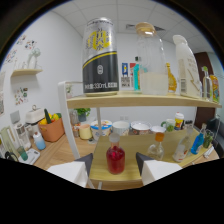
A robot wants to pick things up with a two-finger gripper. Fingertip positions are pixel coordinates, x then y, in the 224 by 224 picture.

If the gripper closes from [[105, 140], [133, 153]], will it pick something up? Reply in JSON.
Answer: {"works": true}

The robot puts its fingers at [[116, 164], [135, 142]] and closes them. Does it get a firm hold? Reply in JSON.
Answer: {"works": false, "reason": "misses"}

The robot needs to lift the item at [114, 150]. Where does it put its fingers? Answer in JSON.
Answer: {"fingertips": [[101, 151], [127, 150]]}

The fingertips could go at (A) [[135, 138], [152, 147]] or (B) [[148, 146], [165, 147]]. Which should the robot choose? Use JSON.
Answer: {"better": "B", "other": "finger_hits_object"}

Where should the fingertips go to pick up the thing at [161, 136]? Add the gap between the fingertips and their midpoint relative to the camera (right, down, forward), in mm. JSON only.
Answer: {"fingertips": [[146, 141], [168, 151]], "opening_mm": 54, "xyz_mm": [89, 68, 148]}

